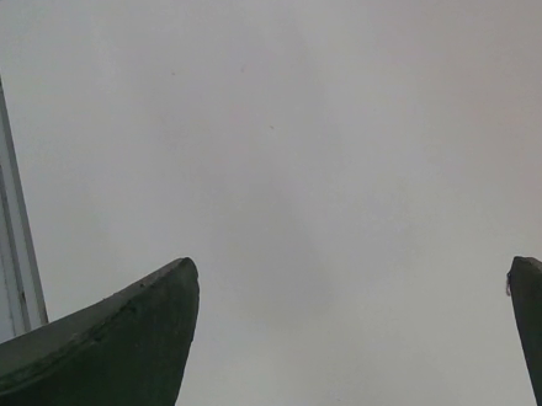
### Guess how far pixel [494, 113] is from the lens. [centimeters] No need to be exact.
about 40 centimeters

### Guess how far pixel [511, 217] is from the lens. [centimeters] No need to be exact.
about 37 centimeters

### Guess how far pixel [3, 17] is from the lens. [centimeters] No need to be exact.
about 64 centimeters

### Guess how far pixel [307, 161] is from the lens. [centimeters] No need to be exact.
about 45 centimeters

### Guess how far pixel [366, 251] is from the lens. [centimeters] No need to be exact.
about 40 centimeters

